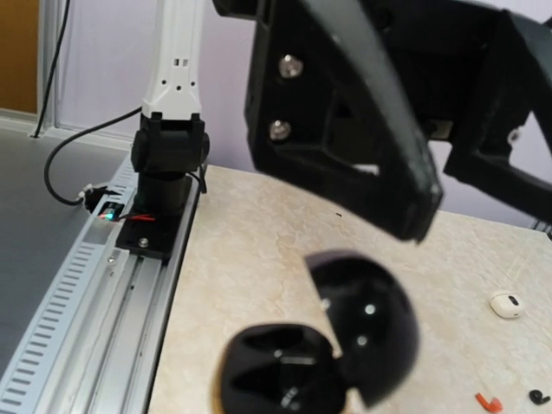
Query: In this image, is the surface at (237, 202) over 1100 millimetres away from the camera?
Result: No.
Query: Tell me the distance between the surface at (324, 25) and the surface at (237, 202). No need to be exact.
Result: 575 millimetres.
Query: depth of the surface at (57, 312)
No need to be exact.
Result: 413 millimetres.
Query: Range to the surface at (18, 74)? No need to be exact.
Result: 697 millimetres.
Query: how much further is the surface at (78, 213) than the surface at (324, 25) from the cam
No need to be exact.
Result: 453 millimetres.
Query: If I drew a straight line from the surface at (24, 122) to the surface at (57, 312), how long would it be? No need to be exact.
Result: 464 millimetres.
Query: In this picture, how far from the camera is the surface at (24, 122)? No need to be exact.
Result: 722 millimetres.
